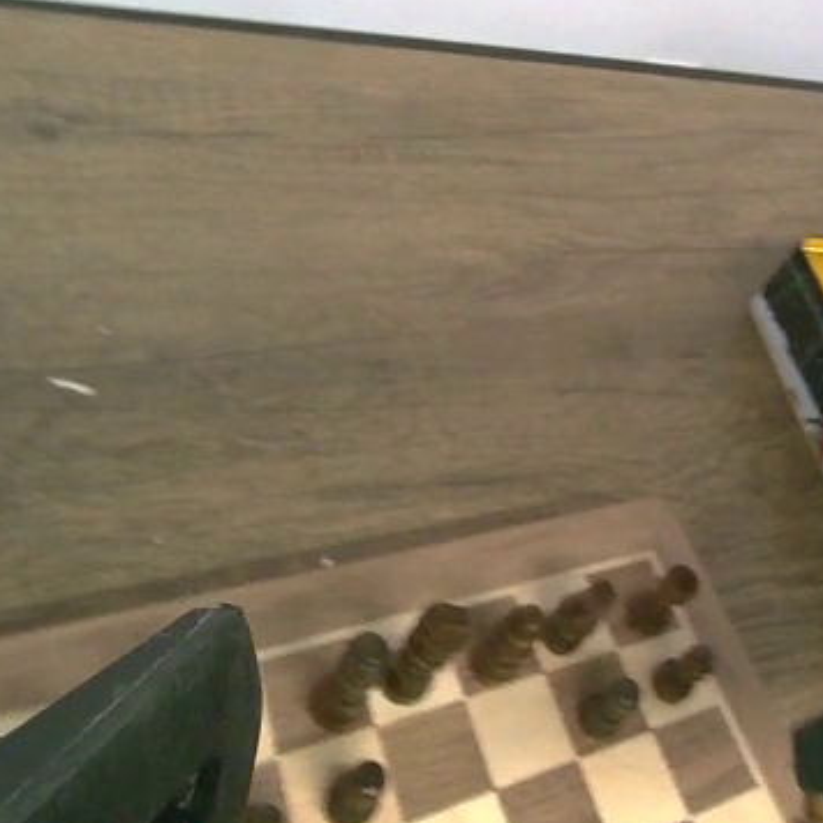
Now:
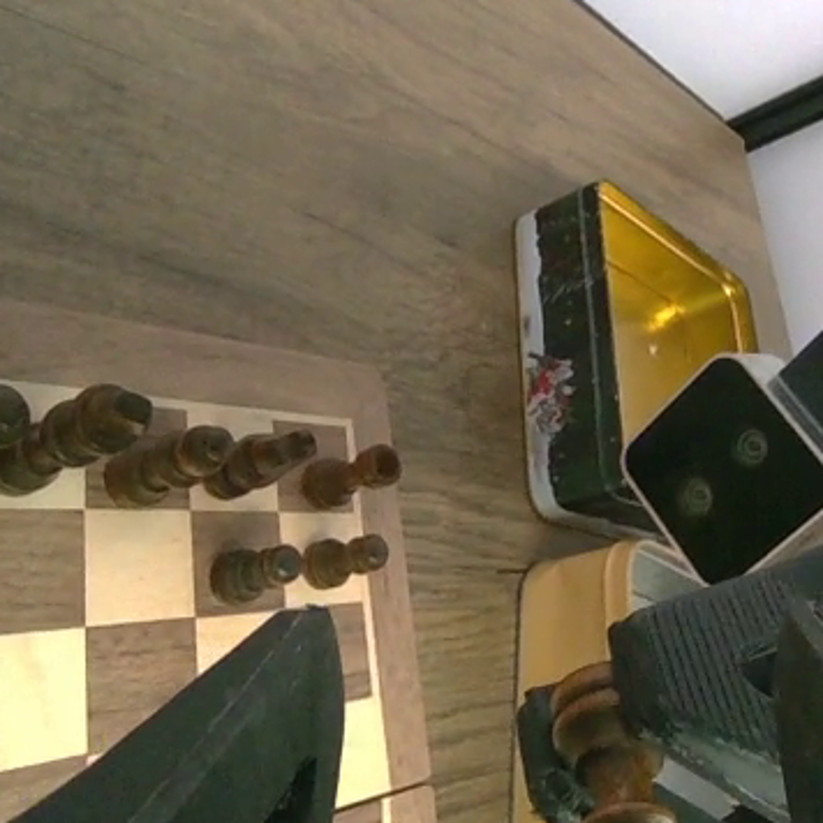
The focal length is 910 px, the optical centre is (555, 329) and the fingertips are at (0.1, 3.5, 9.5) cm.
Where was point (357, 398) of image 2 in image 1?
[650, 529]
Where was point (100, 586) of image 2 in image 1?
[496, 754]
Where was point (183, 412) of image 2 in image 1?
[509, 597]
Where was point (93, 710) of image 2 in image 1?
out of view
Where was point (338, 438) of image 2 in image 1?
[645, 569]
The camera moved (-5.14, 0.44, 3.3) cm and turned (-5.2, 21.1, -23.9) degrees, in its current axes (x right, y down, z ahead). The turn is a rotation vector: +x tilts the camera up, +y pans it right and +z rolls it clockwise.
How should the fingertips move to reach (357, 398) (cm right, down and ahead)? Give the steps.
Same point in image 1: (650, 529)
Lens distortion: small
With the camera's turn undone = (650, 529) rotated by (5.2, -21.1, 23.9) degrees = (243, 403)
Disparity in x = 243 - 357 = -114 px
Pixels from centre = 243 - 555 = -312 px
Depth = (focal length · move right - pixels from centre · move ahead) / disparity = (910 · (-5.14) - (-312) · 3.3) / (-114) = (-4677.4 - (-1029.6)) / (-114) = -3647.8 / (-114) = 32.0 cm
Right of the camera = (x - centre x) · depth / focal length = (357 - 555) · 32.0 / 910 = -7.0 cm
Down from the camera = (y - centre y) · depth / focal length = (398 - 329) · 32.0 / 910 = 2.4 cm
Offset = (right, down, depth) - fingertips = (-7.0, 2.4, 32.0) - (0.1, 3.5, 9.5) = (-7.1, -1.1, 22.5) cm
Between the fingers? no
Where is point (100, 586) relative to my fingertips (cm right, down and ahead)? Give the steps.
Same point in image 1: (496, 754)
Lens distortion: small
With the camera's turn undone = (496, 754) rotated by (5.2, -21.1, 23.9) degrees = (-22, 569)
Disparity in x = -22 - 100 = -122 px
Pixels from centre = -22 - 555 = -577 px
Depth = (focal length · move right - pixels from centre · move ahead) / disparity = (910 · (-5.14) - (-577) · 3.3) / (-122) = (-4677.4 - (-1904.1)) / (-122) = -2773.3 / (-122) = 22.7 cm
Right of the camera = (x - centre x) · depth / focal length = (100 - 555) · 22.7 / 910 = -11.3 cm
Down from the camera = (y - centre y) · depth / focal length = (586 - 329) · 22.7 / 910 = 6.4 cm
Offset = (right, down, depth) - fingertips = (-11.3, 6.4, 22.7) - (0.1, 3.5, 9.5) = (-11.4, 2.9, 13.2) cm
Between the fingers? no
